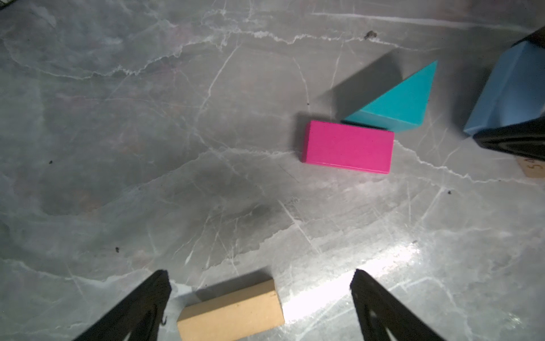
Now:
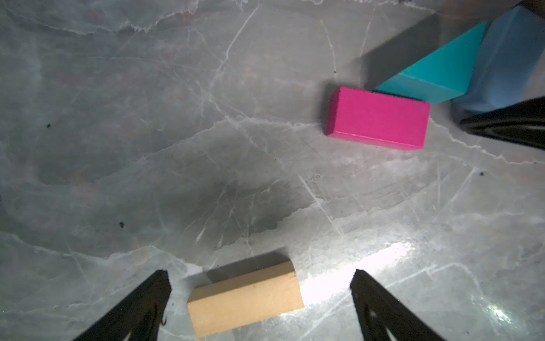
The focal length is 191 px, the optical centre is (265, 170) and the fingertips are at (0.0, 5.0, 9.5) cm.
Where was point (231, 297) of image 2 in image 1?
[217, 315]
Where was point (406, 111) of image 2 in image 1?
[372, 140]
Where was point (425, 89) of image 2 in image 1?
[386, 121]
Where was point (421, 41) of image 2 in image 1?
[386, 72]
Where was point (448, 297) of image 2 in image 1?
[423, 309]
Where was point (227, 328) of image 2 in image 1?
out of view
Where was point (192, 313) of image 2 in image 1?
[182, 331]
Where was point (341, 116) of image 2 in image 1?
[313, 147]
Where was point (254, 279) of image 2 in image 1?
[239, 297]
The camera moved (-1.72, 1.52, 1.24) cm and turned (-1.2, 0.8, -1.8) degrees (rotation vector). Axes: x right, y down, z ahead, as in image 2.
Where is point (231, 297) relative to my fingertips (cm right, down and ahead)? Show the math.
Match in image 1: (217, 315)
Lens distortion: small
Without the rotation = (217, 315) rotated by (1.2, -0.8, 1.8) degrees = (210, 308)
Parallax in x = 210 − 231 = -21 px
Pixels from centre = 210 − 265 = -55 px
Depth = (focal length × move right − pixels from centre × move ahead) ÷ parallax = (191 × (-1.72) − (-55) × 1.24) ÷ (-21) = (-328.52 − (-68.2)) ÷ (-21) = -260.32 ÷ (-21) = 12.4 cm
Right of the camera ≈ -2.2 cm
Down from the camera ≈ 7.7 cm
Offset = (right, down, depth) − fingertips = (-2.2, 7.7, 12.4) − (0.0, 5.0, 9.5) = (-2.2, 2.7, 2.9) cm
If I closed now, would that point be between the fingertips? no
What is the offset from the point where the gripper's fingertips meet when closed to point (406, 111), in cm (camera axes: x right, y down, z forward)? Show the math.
Match in image 1: (372, 140)
Lens distortion: small
Without the rotation = (372, 140) rotated by (1.2, -0.8, 1.8) degrees = (370, 139)
Parallax in x = 370 − 406 = -36 px
Pixels from centre = 370 − 265 = 105 px
Depth = (focal length × move right − pixels from centre × move ahead) ÷ parallax = (191 × (-1.72) − 105 × 1.24) ÷ (-36) = (-328.52 − 130.2) ÷ (-36) = -458.72 ÷ (-36) = 12.7 cm
Right of the camera ≈ 9.4 cm
Down from the camera ≈ -3.8 cm
Offset = (right, down, depth) − fingertips = (9.4, -3.8, 12.7) − (0.0, 5.0, 9.5) = (9.4, -8.8, 3.2) cm
If I closed now, would that point be between the fingertips? no
